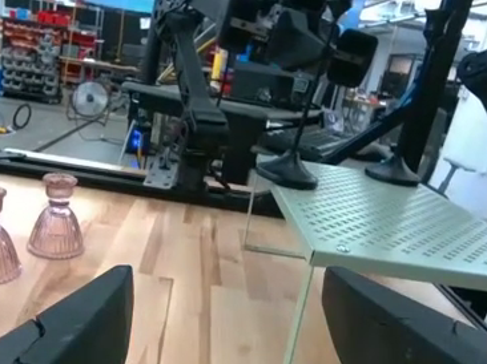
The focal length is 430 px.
Is the fingertip distance to the black holder located at <284, 170> shorter than 30 cm? Reply YES or NO. NO
The pink bell-shaped holder located at <56, 242> — how far ahead of the fingertips along the approach axis in cm? Use a full sentence. The fingertips would draw even with the pink bell-shaped holder located at <56, 242> after a forward move of 35.6 cm.
Gripper needs to go left or right to reach the pink bell-shaped holder located at <56, 242>? Use a full sentence. With respect to the fingers, the pink bell-shaped holder located at <56, 242> is located on the left.
